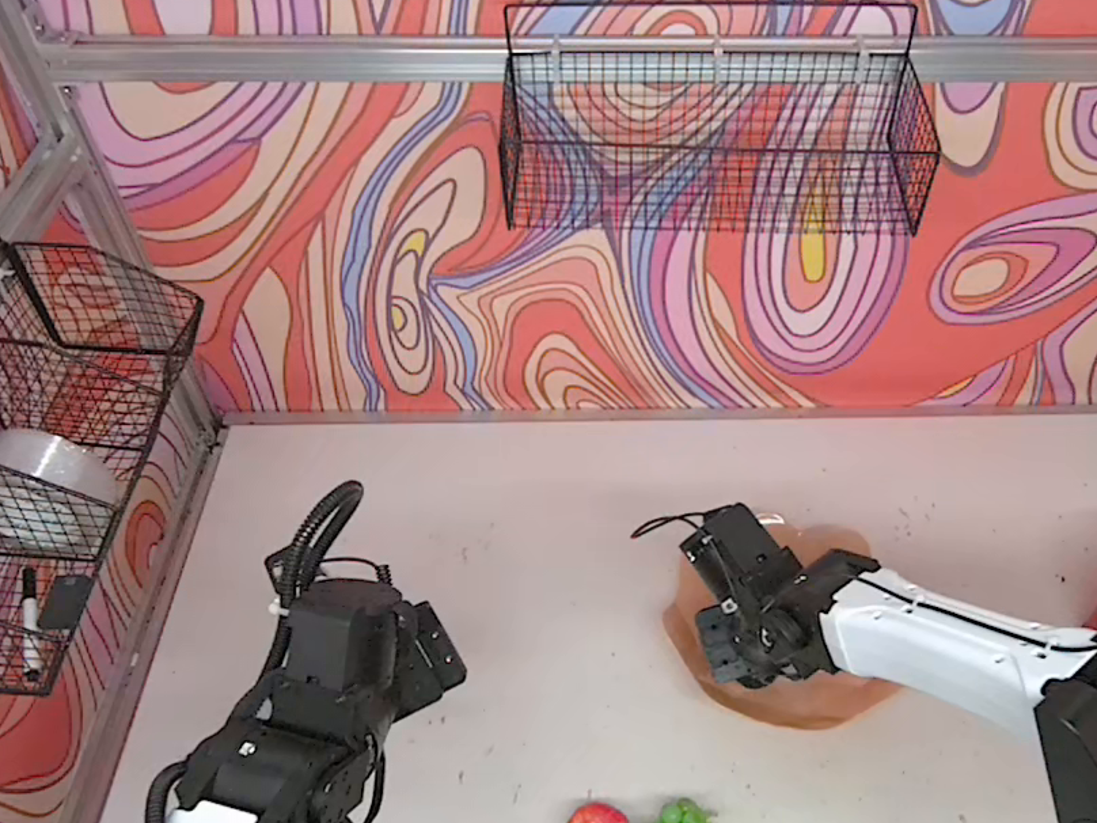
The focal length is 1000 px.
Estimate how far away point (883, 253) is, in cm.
111.8
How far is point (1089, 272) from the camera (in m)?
1.14
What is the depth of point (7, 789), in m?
0.88
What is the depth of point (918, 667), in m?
0.62
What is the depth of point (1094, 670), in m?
0.55
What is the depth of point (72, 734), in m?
0.98
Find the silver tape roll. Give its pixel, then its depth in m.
(30, 492), 0.712 m
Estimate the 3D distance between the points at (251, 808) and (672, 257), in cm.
77.8
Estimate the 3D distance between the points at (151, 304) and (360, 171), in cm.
27.1
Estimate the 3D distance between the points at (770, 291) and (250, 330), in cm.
61.1
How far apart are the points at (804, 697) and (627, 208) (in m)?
0.55
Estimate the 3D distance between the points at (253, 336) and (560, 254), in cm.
38.4
